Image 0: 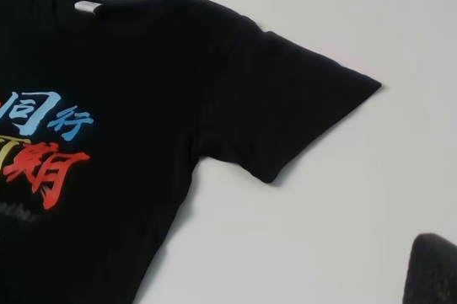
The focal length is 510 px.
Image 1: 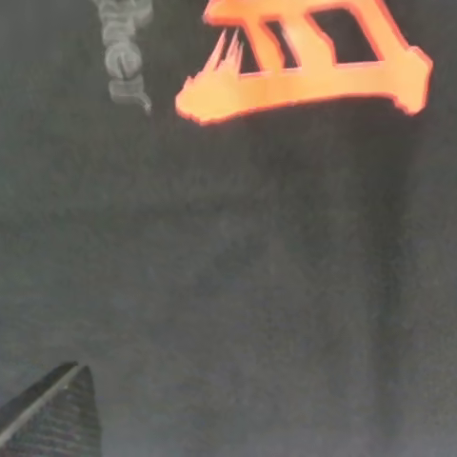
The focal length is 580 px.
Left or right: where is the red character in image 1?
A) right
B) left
A

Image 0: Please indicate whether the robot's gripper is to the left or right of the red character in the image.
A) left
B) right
B

